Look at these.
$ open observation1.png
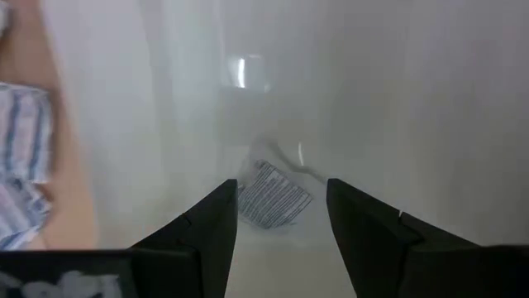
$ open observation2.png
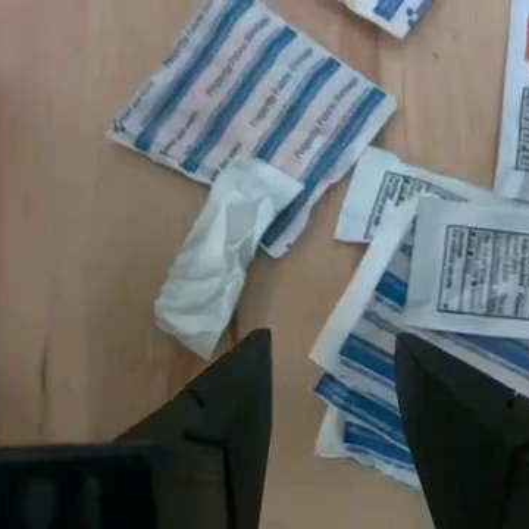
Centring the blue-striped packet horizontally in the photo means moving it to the left.
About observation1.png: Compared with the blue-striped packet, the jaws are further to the right in the image.
